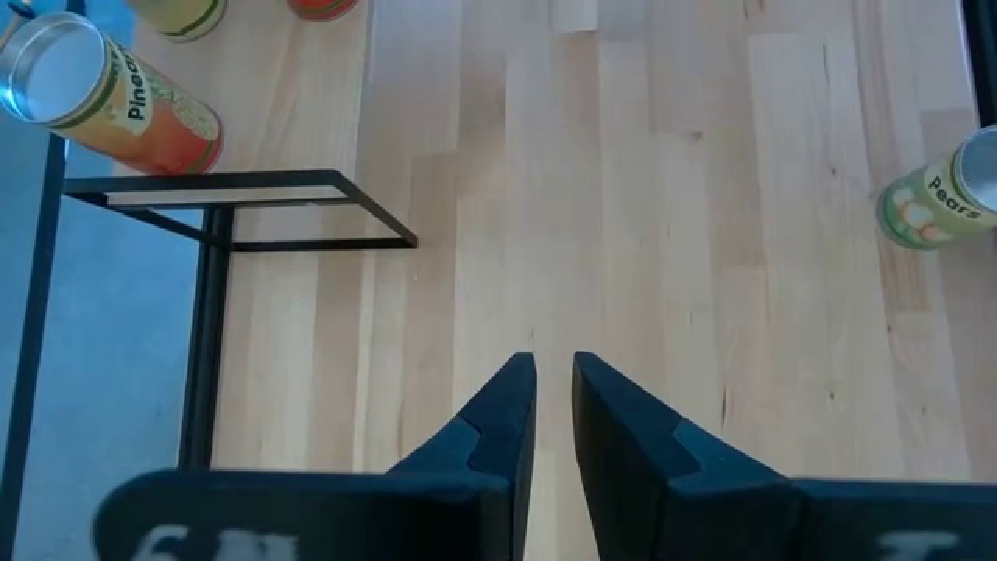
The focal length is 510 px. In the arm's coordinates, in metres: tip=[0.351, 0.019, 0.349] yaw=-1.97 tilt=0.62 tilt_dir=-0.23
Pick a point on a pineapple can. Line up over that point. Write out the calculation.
Pineapple can: pixel (108, 102)
Where the gripper would land: (565, 409)
Offset right in the picture ≈ -0.254 m
Offset up in the picture ≈ 0.167 m
Picture right, in the arm's axes = (cos(yaw), sin(yaw)) = (cos(-1.97), sin(-1.97)) = (-0.389, -0.921)
Picture up, in the arm's axes = (-sin(yaw), cos(yaw)) = (0.921, -0.389)
Move = offset right × picture right + offset up × picture up = -0.254 × (-0.389, -0.921) + 0.167 × (0.921, -0.389) = (0.253, 0.169) m
Target = tip + move = (0.351, 0.019) + (0.253, 0.169) = (0.604, 0.188) m
Distance to move = √(0.253² + 0.169²) = 0.304 m
Lined up before moving (within 0.02 m)? 0.304 ≥ 0.02, so no
